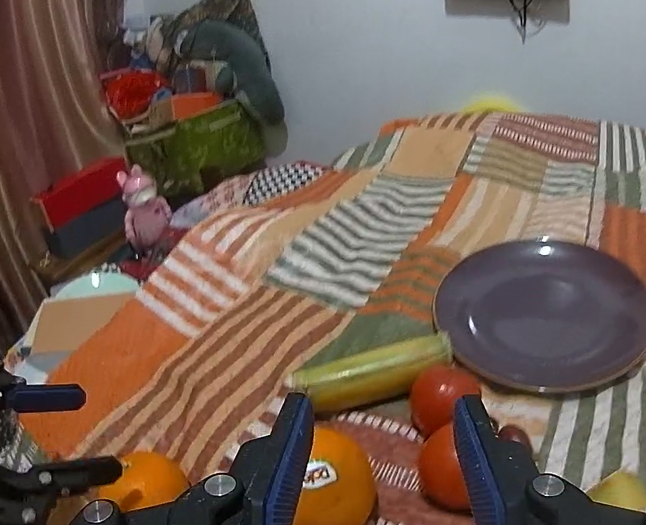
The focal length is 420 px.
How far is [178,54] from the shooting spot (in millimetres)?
1544

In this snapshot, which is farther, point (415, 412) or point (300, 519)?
point (415, 412)

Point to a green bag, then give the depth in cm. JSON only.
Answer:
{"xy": [192, 142], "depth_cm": 147.4}

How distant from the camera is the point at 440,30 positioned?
4.099 ft

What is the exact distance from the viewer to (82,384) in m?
0.34

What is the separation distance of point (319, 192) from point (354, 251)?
0.16 m

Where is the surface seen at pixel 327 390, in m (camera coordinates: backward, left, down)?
(-0.271, -0.002, 0.085)

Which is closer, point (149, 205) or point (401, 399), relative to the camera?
point (401, 399)

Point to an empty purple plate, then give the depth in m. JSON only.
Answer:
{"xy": [544, 318], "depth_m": 0.317}

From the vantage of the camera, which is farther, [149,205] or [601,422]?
[149,205]

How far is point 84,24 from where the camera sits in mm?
1449

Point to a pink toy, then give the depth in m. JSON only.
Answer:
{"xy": [143, 202], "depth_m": 0.989}

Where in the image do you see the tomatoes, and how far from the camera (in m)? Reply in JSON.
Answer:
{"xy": [443, 398], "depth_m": 0.233}

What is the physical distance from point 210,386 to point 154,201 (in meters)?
0.82

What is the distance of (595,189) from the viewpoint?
0.47 meters

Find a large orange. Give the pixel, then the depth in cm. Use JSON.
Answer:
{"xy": [331, 490], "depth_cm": 18.0}

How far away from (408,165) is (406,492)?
51.3 cm

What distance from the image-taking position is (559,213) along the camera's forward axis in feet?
1.47

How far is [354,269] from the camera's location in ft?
1.47

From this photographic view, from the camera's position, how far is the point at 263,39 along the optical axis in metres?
1.58

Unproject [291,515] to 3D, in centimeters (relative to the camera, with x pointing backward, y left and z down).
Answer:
(-8.1, 0.9, 5.5)

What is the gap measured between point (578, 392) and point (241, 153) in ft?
5.38
